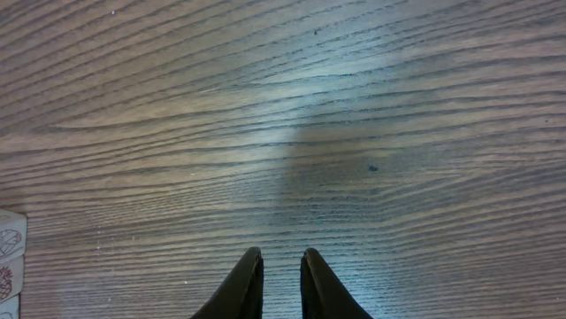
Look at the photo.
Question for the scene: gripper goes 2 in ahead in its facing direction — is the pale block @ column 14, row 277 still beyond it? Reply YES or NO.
YES
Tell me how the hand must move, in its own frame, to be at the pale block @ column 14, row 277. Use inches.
Move the gripper 7.4 in left, 3.5 in down and 2.9 in forward.
